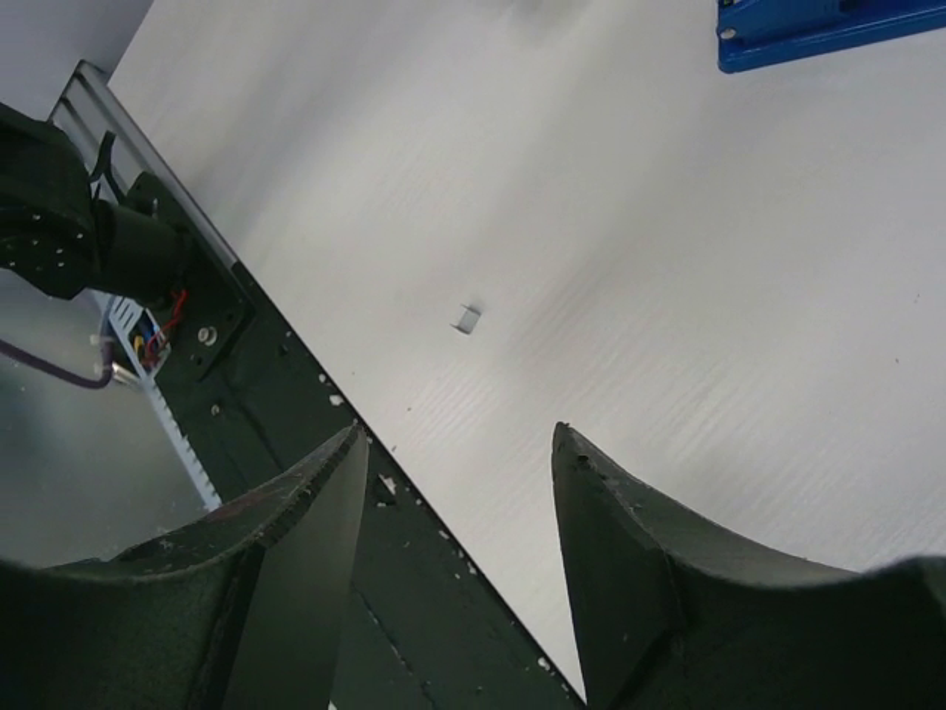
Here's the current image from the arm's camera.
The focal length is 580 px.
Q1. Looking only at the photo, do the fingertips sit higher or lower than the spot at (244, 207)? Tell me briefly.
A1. In the photo, the fingertips appear lower than the spot at (244, 207).

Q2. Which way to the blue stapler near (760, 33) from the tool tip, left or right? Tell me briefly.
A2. For the blue stapler, it's right.

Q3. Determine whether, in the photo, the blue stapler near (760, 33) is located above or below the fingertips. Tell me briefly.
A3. The blue stapler near (760, 33) appears above the fingertips in the photo.

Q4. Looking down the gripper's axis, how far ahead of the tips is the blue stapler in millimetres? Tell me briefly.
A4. About 186 millimeters, forward only.

